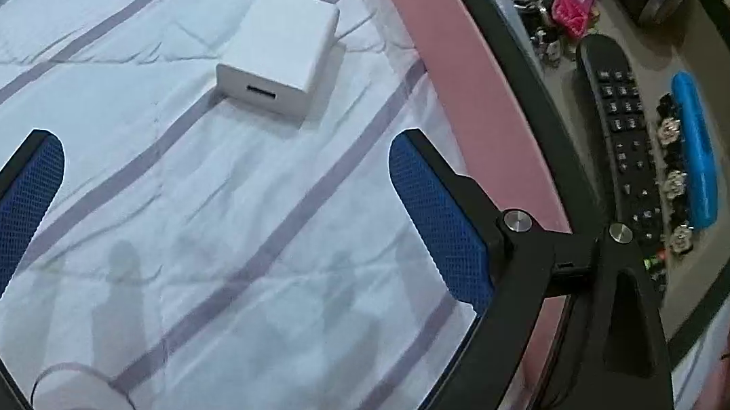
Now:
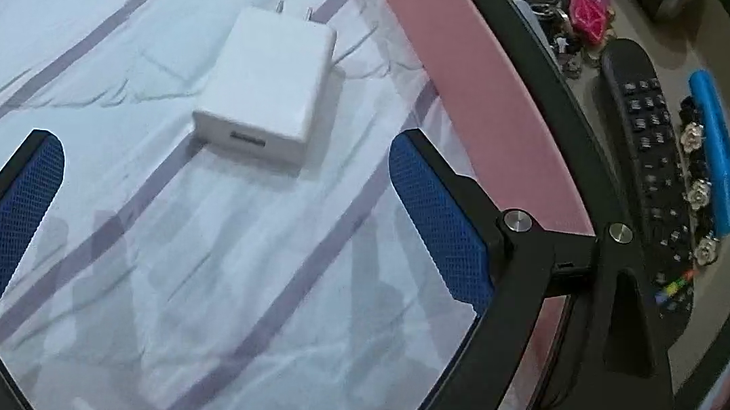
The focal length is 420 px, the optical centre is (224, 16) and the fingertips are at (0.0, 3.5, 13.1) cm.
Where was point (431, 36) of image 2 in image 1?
[423, 24]
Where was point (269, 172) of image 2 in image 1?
[277, 122]
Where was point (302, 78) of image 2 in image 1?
[309, 44]
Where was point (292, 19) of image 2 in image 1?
out of view
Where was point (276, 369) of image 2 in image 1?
[274, 292]
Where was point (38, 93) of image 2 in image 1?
[82, 51]
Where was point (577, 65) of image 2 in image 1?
[556, 55]
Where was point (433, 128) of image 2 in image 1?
[420, 97]
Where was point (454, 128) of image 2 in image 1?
[439, 99]
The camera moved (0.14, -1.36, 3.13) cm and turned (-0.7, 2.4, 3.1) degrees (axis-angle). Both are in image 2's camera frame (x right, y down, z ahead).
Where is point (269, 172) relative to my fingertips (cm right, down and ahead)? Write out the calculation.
Match in image 1: (277, 122)
Lens distortion: too large to triangulate
Depth ≈ 13.9 cm
Right of the camera ≈ 1.6 cm
Down from the camera ≈ 5.4 cm
From the fingertips = (right, down, depth) − fingertips = (1.6, 5.4, 13.9) − (0.0, 3.5, 13.1) = (1.6, 1.9, 0.8) cm
Between the fingers? no
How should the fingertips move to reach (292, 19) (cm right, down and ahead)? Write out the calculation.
Match in image 1: out of view, so can't triangulate
Depth ≈ 15.4 cm
Right of the camera = (x − centre x) × depth ÷ focal length = (292 − 224) × 15.4 ÷ 420 = 2.5 cm
Down from the camera = (y − centre y) × depth ÷ focal length = (19 − 16) × 15.4 ÷ 420 = 0.1 cm
From the fingertips = (right, down, depth) − fingertips = (2.5, 0.1, 15.4) − (0.0, 3.5, 13.1) = (2.5, -3.4, 2.3) cm
Between the fingers? no
